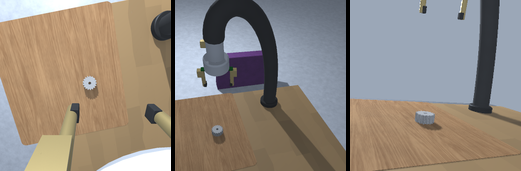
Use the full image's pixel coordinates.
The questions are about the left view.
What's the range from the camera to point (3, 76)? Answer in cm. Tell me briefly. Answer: Approximately 37.8 centimeters.
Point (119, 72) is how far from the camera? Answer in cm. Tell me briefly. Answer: Roughly 39.0 centimeters.
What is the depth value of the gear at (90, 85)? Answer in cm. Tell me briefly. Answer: Looks like 37.2 centimeters.
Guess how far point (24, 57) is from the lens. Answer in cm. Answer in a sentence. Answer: That's 37.1 centimeters.
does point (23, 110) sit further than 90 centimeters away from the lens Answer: No
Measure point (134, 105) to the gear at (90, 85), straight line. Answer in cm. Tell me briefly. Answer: 19.3 centimeters
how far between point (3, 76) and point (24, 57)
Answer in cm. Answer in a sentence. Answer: They're about 10.4 centimeters apart.
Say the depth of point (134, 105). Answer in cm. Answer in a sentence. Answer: Its depth is about 41.3 centimeters.
